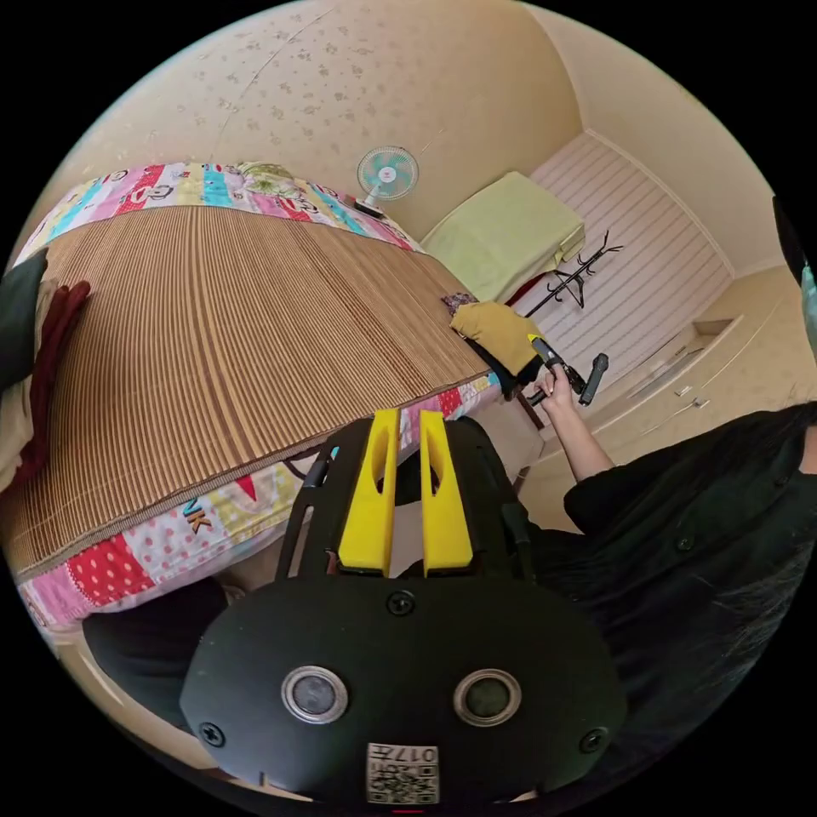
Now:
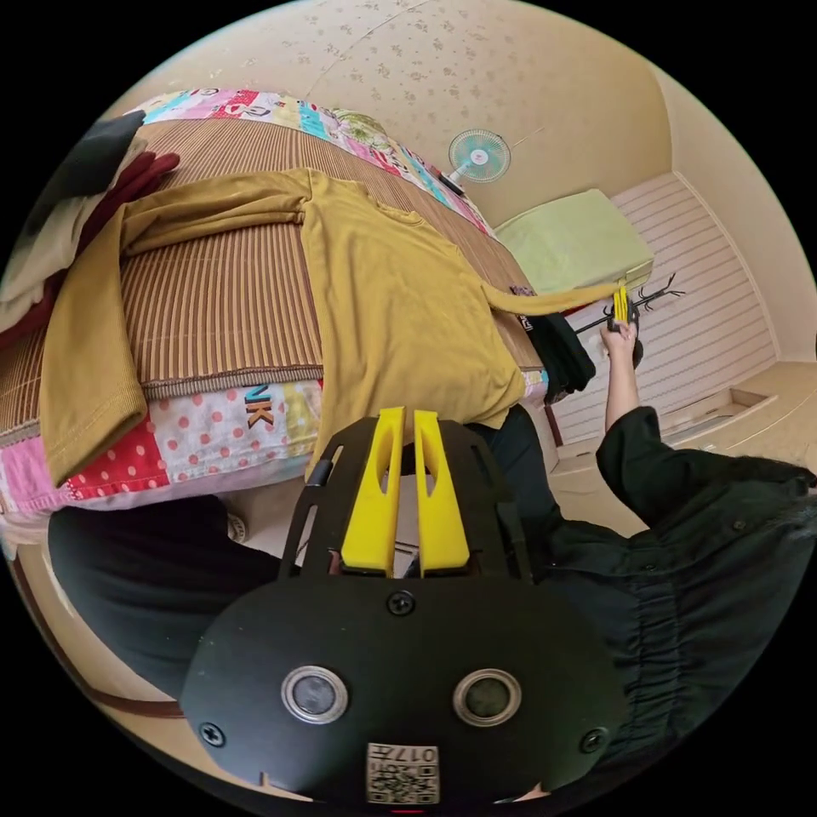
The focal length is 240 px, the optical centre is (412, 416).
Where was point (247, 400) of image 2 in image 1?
[185, 514]
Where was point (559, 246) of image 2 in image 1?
[489, 239]
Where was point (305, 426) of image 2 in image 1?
[238, 519]
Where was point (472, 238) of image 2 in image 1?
[393, 261]
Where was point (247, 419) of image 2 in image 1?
[191, 528]
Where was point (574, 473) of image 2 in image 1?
[560, 454]
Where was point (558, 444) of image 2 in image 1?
[540, 427]
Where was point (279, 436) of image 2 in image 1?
[220, 532]
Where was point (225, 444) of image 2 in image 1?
[183, 549]
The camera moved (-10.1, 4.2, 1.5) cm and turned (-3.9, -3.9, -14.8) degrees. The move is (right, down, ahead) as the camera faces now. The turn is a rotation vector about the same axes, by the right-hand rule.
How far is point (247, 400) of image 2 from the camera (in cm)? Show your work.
Same point in image 1: (185, 514)
Lens distortion: too large to triangulate
Estimated depth ≈ 17.8 cm
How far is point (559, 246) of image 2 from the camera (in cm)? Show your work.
Same point in image 1: (489, 239)
Lens distortion: too large to triangulate
Estimated depth ≈ 158.4 cm
